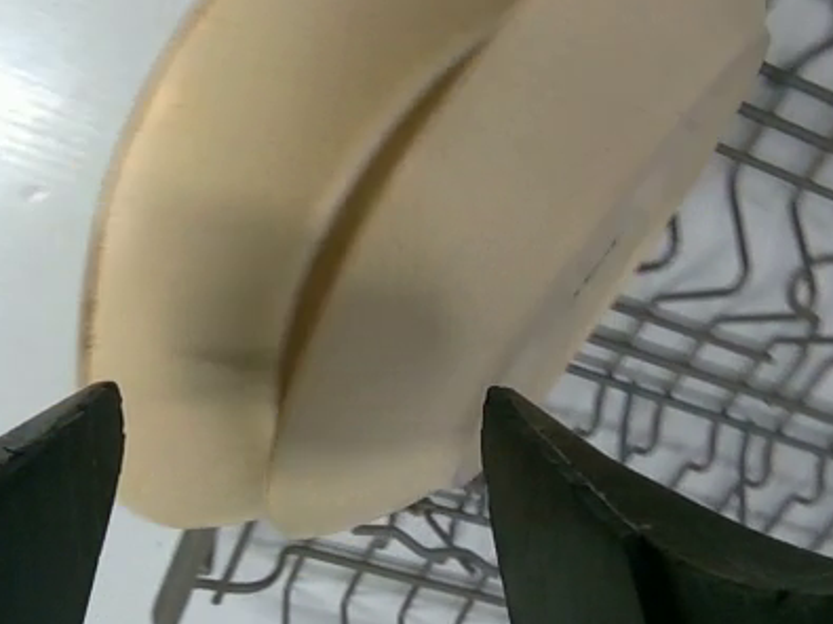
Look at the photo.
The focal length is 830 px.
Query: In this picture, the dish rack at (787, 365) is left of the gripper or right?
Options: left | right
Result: right
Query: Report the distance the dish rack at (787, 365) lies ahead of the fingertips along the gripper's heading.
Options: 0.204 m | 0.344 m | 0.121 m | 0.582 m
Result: 0.121 m
